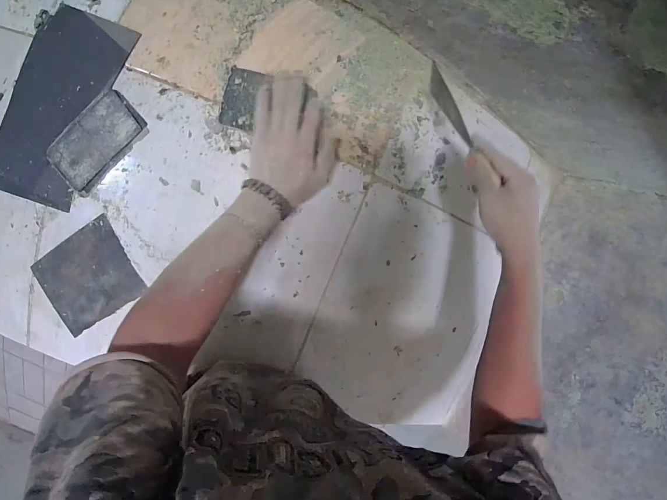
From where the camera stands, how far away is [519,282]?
0.309m

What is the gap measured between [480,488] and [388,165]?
16.43 inches

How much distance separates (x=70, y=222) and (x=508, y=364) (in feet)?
1.736

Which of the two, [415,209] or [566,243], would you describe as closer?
[415,209]

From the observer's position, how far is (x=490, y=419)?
33.0cm

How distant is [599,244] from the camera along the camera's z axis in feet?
1.720

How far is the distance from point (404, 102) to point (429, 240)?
0.218m

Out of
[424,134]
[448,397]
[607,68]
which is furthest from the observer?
[448,397]

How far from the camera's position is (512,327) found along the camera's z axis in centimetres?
31.7

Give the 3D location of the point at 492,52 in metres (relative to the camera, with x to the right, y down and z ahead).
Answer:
(0.199, -0.250, 0.370)

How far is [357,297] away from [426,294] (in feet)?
0.422

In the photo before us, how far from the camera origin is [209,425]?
232 millimetres

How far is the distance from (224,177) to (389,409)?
491 mm

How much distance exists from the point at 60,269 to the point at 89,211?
0.091m

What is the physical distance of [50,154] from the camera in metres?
0.317

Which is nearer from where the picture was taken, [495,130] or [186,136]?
[186,136]

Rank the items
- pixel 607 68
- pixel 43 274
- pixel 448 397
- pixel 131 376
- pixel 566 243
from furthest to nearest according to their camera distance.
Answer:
pixel 448 397 → pixel 566 243 → pixel 43 274 → pixel 607 68 → pixel 131 376

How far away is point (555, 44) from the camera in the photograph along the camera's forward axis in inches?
11.27

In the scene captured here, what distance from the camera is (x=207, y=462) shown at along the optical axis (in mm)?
194

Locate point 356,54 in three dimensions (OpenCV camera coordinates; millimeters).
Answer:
(29, -263, 430)

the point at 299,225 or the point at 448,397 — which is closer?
the point at 299,225

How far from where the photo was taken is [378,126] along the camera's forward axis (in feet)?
1.547

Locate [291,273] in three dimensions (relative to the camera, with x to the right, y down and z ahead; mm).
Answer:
(-56, 32, 483)
